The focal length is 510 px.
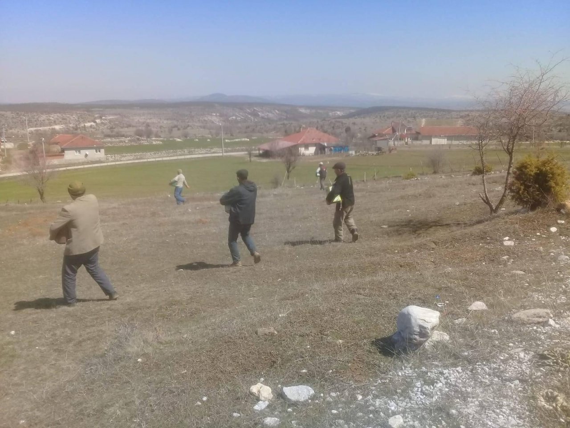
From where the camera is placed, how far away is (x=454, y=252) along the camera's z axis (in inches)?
312

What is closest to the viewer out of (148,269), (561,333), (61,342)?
(561,333)

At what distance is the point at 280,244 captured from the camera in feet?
37.7

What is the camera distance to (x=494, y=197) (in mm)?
13352

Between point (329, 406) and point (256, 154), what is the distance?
161 ft

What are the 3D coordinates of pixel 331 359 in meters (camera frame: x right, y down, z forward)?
(0.37, 1.17, 4.10)

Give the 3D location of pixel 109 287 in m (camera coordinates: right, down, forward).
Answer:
(-2.50, 1.04, 7.29)

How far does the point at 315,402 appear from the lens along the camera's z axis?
11.7 feet

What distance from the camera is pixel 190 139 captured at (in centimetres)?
7269

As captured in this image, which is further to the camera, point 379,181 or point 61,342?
point 379,181

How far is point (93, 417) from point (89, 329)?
2459 millimetres

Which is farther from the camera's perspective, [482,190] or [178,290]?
[482,190]

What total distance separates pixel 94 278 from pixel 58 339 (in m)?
1.48

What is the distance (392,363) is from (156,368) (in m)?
2.00

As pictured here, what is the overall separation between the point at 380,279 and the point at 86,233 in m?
3.95

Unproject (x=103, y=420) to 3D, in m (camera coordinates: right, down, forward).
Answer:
(-1.30, 1.48, 3.66)

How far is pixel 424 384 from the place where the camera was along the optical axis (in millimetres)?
3615

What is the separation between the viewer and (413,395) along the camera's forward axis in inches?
138

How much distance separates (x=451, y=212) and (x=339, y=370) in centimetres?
924

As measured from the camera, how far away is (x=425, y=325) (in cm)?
397

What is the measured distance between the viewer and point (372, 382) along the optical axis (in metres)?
3.74

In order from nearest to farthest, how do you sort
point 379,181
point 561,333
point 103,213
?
point 561,333 < point 103,213 < point 379,181

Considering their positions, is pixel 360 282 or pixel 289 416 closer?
pixel 289 416
